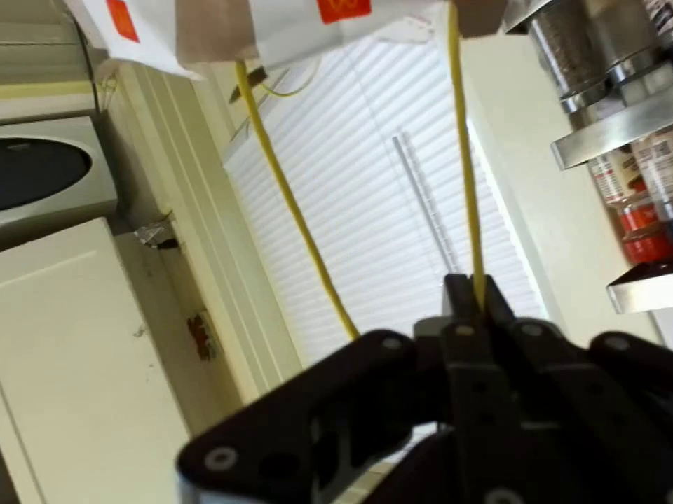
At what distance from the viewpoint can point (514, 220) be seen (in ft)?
2.143

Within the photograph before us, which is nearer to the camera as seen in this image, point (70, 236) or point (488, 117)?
point (488, 117)

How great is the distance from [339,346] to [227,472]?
1.038 meters

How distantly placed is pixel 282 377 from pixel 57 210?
0.725 meters

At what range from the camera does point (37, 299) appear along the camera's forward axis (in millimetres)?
1281

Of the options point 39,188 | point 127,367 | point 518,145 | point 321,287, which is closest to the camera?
point 518,145

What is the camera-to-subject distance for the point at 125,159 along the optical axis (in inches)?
58.59

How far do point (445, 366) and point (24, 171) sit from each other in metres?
1.517

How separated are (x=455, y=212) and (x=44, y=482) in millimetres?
1179

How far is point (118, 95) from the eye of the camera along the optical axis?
4.606 ft

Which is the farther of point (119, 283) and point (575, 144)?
point (119, 283)

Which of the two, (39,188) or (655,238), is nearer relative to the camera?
(655,238)

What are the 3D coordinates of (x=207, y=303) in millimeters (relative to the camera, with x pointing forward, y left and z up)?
(1350, 329, -133)

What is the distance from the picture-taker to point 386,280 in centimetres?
89.8

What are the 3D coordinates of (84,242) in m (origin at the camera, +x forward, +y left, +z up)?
(1.286, 0.603, 0.022)

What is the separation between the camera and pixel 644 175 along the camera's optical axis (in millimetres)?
387

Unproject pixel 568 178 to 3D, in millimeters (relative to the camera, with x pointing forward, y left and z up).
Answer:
(544, -252, 81)

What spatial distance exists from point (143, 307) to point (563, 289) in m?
1.031

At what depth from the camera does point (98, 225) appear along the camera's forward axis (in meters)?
1.288

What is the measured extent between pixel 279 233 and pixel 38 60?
2.423ft

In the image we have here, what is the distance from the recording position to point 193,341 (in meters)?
1.511

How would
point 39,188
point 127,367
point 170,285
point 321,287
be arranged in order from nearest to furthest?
point 321,287 → point 127,367 → point 39,188 → point 170,285

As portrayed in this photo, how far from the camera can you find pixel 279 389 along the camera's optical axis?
104mm
